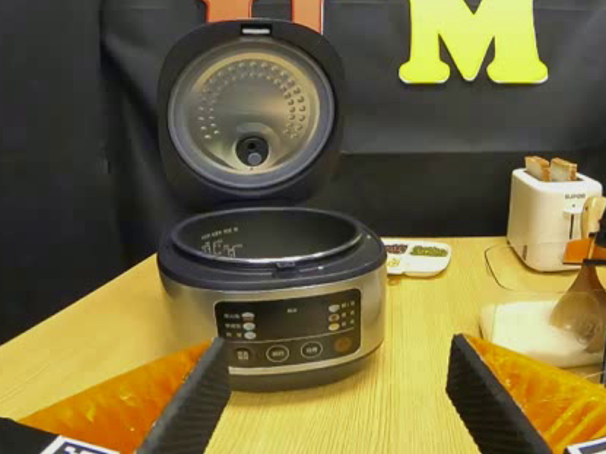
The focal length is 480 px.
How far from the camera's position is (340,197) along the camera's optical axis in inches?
40.96

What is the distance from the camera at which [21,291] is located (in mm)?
898

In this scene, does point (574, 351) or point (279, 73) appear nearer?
point (574, 351)

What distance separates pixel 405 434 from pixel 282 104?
426 mm

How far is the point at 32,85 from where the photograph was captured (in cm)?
84.7

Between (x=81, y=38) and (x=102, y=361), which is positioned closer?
(x=102, y=361)

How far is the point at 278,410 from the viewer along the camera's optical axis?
40.1 cm

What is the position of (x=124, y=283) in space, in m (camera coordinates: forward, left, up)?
(0.711, 0.285, -0.113)

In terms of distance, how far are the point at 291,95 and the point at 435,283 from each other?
1.288ft

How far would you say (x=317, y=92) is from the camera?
51.8 cm

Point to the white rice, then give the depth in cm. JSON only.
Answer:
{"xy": [530, 329], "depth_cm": 45.8}

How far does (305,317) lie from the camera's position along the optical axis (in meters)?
0.392

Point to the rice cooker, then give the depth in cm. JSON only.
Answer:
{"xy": [272, 299], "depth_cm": 38.0}

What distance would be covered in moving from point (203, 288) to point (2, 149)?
0.735 meters

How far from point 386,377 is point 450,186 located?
659 millimetres

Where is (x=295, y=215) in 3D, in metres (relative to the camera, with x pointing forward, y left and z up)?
(0.573, 0.009, 0.016)

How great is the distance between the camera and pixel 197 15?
3.205 ft

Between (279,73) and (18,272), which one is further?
(18,272)

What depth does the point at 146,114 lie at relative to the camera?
104.3 cm
